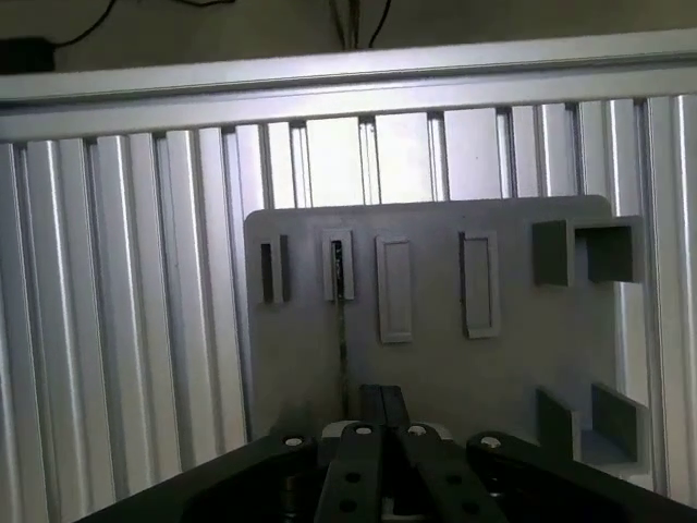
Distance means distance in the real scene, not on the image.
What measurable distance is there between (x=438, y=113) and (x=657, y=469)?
247mm

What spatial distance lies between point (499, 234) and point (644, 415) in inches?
4.44

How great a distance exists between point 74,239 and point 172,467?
0.476ft

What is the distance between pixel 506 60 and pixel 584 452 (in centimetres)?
21.9

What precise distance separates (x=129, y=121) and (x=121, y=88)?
0.75 inches

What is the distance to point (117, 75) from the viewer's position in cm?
24.3

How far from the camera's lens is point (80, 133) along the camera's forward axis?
0.244m

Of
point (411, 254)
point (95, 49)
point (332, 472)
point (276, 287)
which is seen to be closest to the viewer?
point (332, 472)

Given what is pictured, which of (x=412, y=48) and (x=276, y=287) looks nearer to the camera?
(x=276, y=287)

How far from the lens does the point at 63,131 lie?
0.244 metres

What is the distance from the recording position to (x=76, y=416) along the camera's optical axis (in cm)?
24.8

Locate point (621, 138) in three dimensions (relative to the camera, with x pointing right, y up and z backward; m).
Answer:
(0.160, 0.074, -0.247)

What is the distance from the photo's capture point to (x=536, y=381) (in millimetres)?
241

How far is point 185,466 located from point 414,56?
27.3 cm

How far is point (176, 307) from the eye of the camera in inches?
9.88

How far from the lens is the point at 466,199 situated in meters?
0.240

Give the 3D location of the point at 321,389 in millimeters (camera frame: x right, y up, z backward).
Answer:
(-15, -69, -240)

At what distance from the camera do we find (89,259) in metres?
0.246

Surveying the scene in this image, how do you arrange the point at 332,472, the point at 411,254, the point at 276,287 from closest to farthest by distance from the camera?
the point at 332,472, the point at 276,287, the point at 411,254

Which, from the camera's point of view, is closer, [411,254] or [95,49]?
[411,254]

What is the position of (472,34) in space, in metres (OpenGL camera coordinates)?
(0.308, 0.575, -1.053)

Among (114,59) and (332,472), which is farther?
(114,59)

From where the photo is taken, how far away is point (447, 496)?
3.06 inches
